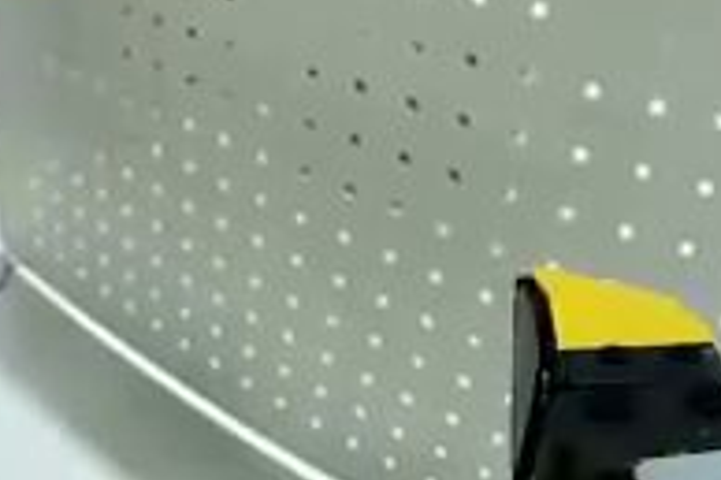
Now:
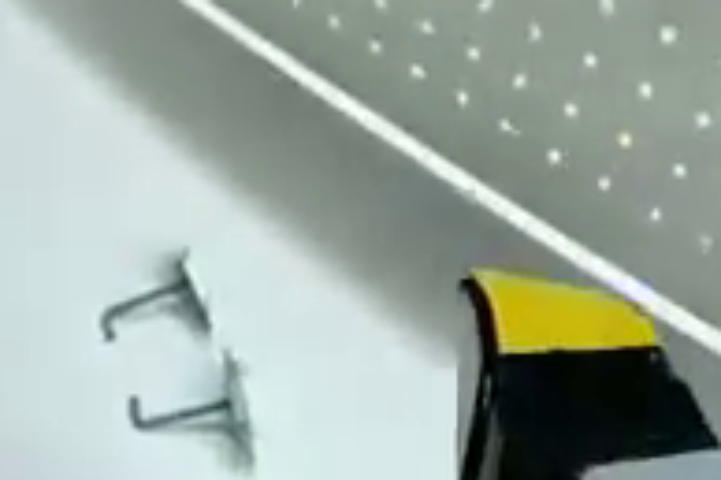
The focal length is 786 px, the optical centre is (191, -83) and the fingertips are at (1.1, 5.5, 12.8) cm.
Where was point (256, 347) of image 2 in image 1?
out of view
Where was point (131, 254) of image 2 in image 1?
out of view
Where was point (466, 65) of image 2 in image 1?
[398, 407]
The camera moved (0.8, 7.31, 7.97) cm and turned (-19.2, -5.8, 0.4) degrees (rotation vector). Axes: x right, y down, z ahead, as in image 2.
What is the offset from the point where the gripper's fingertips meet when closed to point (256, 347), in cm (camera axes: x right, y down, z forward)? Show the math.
Same point in image 1: out of view, so can't triangulate
Estimated depth ≈ 27.2 cm
Right of the camera ≈ 2.5 cm
Down from the camera ≈ 16.7 cm
Offset = (right, down, depth) - fingertips = (2.5, 16.7, 27.2) - (1.1, 5.5, 12.8) = (1.4, 11.2, 14.4) cm
Between the fingers? no
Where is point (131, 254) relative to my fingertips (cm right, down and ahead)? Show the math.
Same point in image 1: out of view, so can't triangulate
Estimated depth ≈ 31.4 cm
Right of the camera ≈ -2.5 cm
Down from the camera ≈ 14.4 cm
Offset = (right, down, depth) - fingertips = (-2.5, 14.4, 31.4) - (1.1, 5.5, 12.8) = (-3.6, 8.9, 18.6) cm
Between the fingers? no
